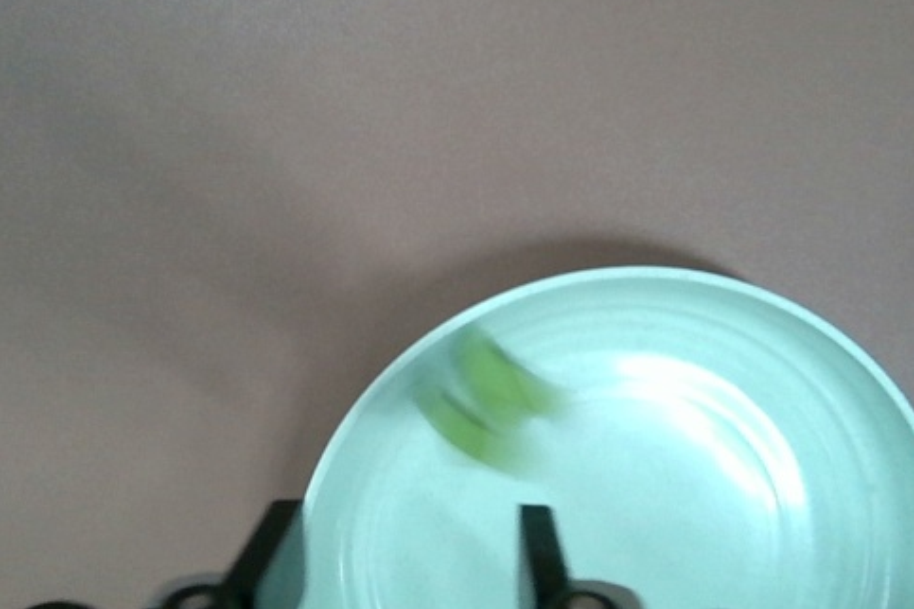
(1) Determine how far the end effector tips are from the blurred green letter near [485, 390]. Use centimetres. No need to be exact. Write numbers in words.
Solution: seven centimetres
